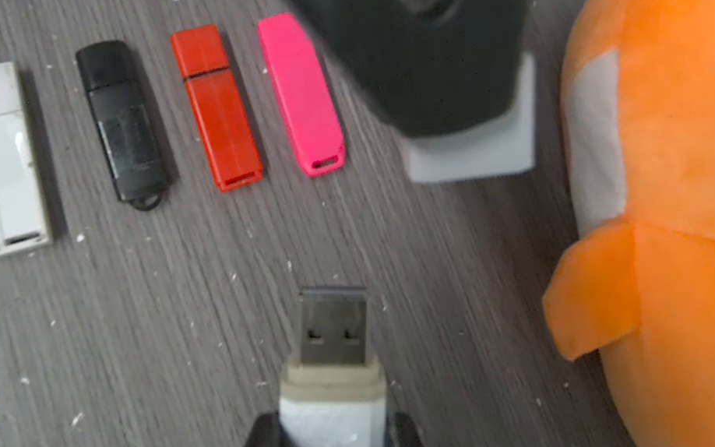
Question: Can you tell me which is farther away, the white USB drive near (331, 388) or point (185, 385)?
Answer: point (185, 385)

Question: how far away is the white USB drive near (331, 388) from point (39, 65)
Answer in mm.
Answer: 147

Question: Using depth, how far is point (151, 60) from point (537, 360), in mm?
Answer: 179

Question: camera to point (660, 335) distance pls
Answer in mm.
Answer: 178

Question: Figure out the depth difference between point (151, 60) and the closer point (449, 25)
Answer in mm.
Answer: 118

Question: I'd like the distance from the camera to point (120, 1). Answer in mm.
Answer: 177

